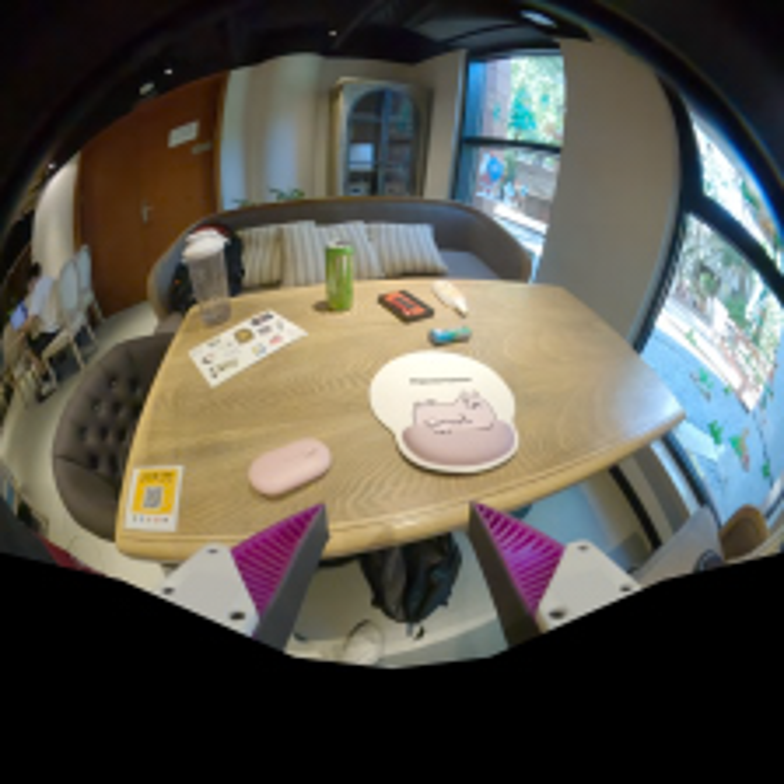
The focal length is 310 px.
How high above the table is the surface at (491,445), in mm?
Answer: 19
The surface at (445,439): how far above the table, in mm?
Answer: 19
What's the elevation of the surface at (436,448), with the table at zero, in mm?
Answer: 16
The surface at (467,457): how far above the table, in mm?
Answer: 16
